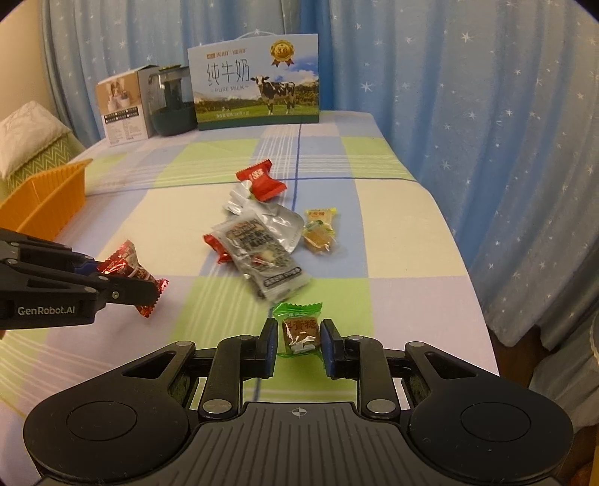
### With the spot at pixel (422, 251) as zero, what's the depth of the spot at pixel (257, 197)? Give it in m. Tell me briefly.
0.061 m behind.

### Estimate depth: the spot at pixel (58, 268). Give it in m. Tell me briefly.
Depth: 0.152 m.

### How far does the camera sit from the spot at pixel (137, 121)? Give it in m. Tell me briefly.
It's 0.542 m away.

